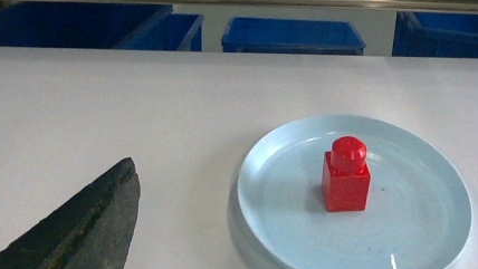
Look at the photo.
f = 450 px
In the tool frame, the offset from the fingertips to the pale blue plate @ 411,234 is 8.3 cm right, 19.9 cm down and 15.7 cm forward.
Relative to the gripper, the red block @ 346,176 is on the right.
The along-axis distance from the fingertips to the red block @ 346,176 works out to 17.8 cm.
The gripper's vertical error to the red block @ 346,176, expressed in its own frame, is 16.2 cm down.
